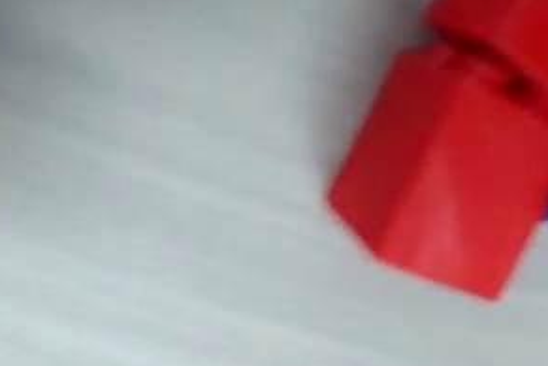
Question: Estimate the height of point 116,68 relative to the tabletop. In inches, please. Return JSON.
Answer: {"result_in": 0}

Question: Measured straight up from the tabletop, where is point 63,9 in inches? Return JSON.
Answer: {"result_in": 0}

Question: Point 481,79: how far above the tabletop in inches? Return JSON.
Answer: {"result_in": 1}

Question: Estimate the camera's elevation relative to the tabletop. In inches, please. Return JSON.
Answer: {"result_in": 6}

